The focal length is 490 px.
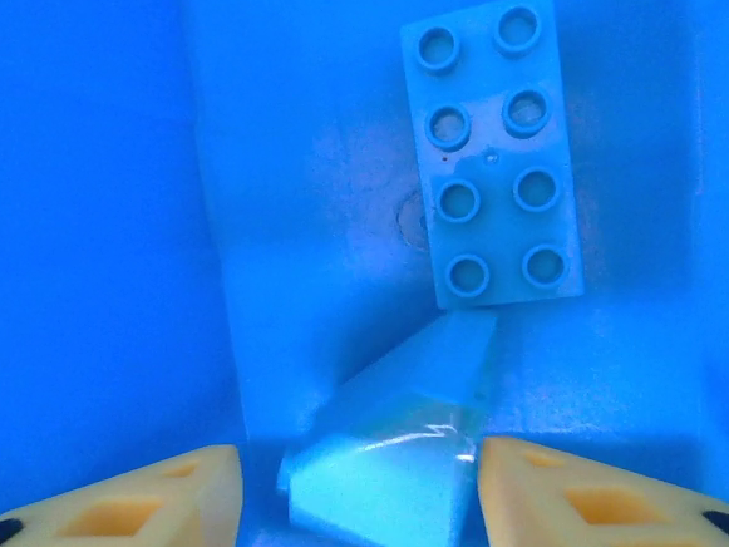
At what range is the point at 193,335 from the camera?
0.427ft

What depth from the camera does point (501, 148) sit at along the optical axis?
10.5cm

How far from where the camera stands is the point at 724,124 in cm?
10.2

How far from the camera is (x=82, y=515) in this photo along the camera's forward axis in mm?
66

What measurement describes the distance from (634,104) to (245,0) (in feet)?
0.335

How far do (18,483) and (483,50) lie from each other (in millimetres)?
120

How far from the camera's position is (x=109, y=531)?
71mm

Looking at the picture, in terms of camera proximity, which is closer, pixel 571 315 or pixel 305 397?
pixel 571 315

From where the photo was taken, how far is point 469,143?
0.107 meters

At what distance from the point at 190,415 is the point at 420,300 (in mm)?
67

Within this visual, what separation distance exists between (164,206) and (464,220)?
0.075m

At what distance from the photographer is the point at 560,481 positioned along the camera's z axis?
7.2cm

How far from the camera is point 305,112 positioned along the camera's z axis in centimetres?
13.2

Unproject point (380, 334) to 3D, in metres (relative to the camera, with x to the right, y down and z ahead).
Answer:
(0.004, 0.017, 0.136)

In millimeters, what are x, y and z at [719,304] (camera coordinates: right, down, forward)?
(79, 7, 109)

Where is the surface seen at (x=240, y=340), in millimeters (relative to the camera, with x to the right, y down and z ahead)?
(-37, 20, 146)

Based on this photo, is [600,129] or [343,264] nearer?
[600,129]

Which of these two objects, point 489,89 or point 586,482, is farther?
point 489,89

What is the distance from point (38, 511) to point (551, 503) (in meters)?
0.070

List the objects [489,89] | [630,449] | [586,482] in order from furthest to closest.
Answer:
[630,449], [489,89], [586,482]

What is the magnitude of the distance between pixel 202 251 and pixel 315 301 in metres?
0.035

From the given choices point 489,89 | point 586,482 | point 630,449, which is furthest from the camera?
point 630,449

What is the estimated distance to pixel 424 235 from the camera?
0.129 metres
